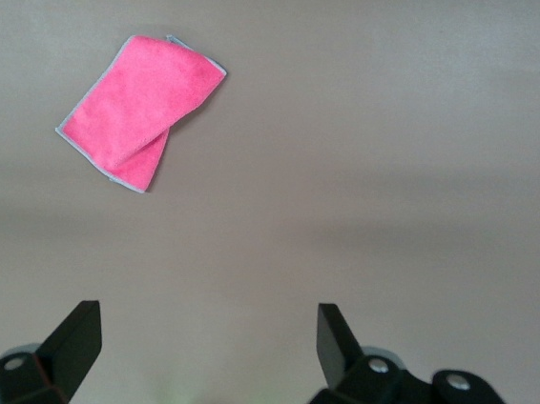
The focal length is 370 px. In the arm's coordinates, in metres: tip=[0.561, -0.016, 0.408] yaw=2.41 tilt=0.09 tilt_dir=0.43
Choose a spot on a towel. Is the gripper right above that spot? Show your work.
Towel: at (156, 80)
Spot straight below the gripper: (237, 162)
Gap right in the image ≈ -0.115 m
Gap up in the image ≈ 0.122 m
Image right, in the arm's axes = (cos(yaw), sin(yaw)) = (cos(2.41), sin(2.41)) = (-0.744, 0.668)
Image up, in the arm's axes = (-sin(yaw), cos(yaw)) = (-0.668, -0.744)
Move = gap right × image right + gap up × image up = -0.115 × (-0.744, 0.668) + 0.122 × (-0.668, -0.744) = (0.004, -0.168) m
Goal = tip + move = (0.561, -0.016) + (0.004, -0.168) = (0.565, -0.184) m
Length of the move = √(0.004² + (-0.168)²) = 0.168 m
Lined up (within 0.02 m)? 0.168 ≥ 0.02, so no
